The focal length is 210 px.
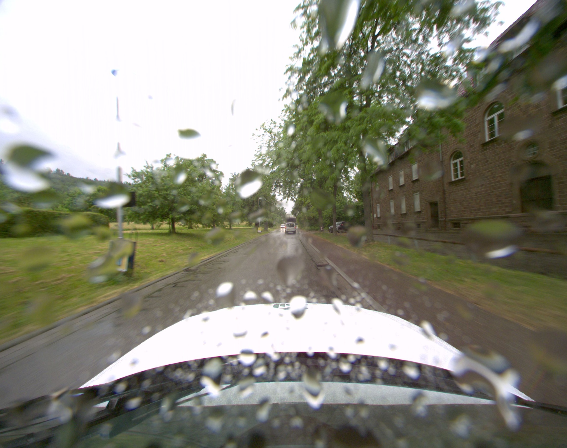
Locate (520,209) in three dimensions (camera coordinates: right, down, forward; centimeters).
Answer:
(1337, -76, 1218)

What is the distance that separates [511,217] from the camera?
12.5 m

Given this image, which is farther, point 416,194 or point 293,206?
point 293,206

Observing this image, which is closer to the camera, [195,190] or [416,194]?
[195,190]

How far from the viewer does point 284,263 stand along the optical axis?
26.4 feet

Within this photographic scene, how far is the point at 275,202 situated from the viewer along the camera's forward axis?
46225 millimetres

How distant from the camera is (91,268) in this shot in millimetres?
6363

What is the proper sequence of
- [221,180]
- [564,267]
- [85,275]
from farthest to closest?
[221,180]
[85,275]
[564,267]

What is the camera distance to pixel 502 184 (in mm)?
13072

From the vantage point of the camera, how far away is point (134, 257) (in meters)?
6.50

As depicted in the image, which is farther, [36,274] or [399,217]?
[399,217]

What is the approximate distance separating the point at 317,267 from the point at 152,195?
12231 mm

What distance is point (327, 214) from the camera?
132ft

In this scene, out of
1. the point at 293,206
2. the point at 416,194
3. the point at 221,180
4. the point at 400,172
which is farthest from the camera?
the point at 293,206

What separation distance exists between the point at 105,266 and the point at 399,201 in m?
27.3

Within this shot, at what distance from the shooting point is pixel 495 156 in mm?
13405

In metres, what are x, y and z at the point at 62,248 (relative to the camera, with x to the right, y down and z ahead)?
(-7.63, 0.87, 7.18)

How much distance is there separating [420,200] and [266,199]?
87.6 ft

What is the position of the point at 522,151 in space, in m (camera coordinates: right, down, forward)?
(13.15, -3.95, 11.87)

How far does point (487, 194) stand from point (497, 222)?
196 cm

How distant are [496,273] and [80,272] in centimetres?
1047

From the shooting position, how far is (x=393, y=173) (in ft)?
87.4

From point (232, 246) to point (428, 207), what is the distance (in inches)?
717
